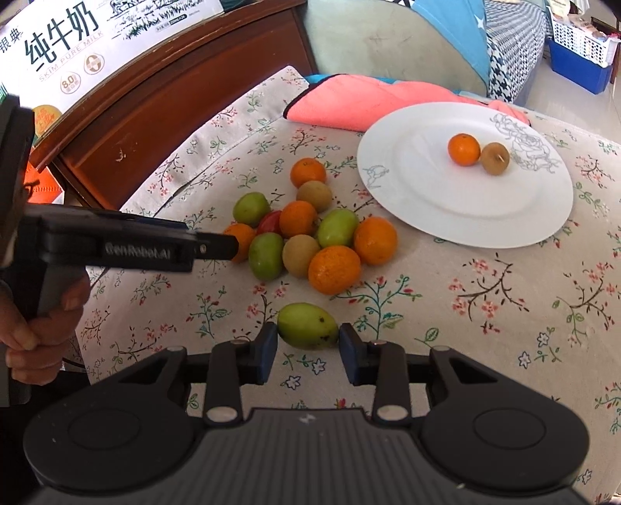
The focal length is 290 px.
How far is the point at <163, 39> from where the picture was taken (cm)?
29.3 cm

The point at <274, 396> or the point at <329, 141>, which one's closer?
the point at <274, 396>

At what distance from the camera does the point at <433, 277> appear (cm)?
17.8 cm

I want to know how far the point at <229, 266> is from the camera. Give it in cm.
23.9 cm

